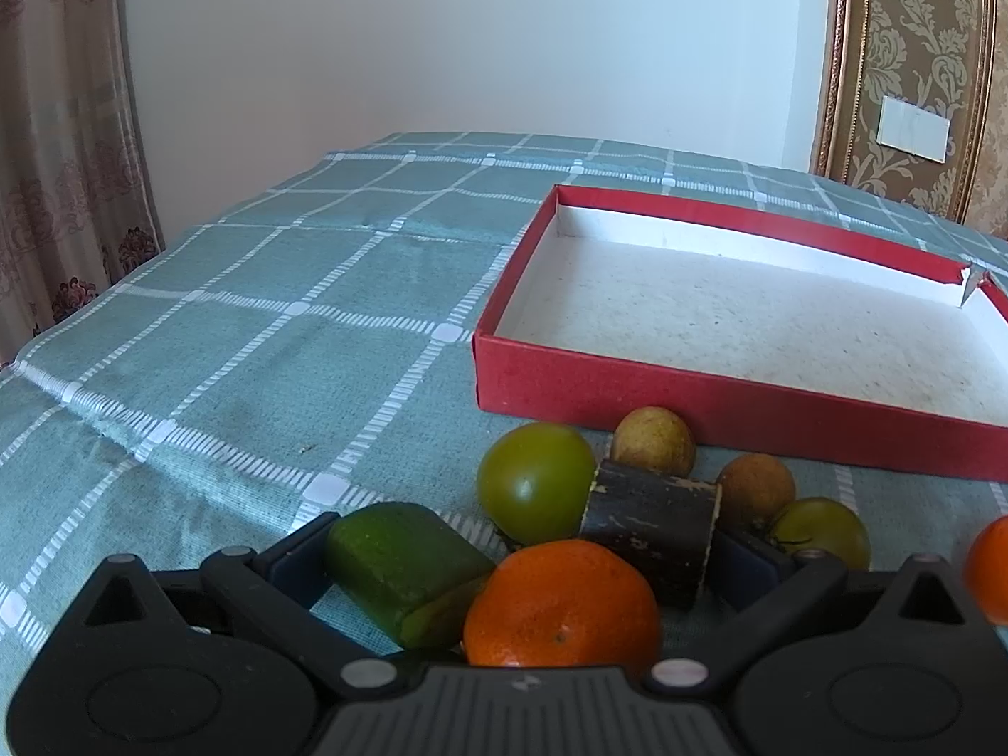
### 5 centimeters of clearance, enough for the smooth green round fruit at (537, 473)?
Yes.

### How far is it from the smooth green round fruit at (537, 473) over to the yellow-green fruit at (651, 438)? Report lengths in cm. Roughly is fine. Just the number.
4

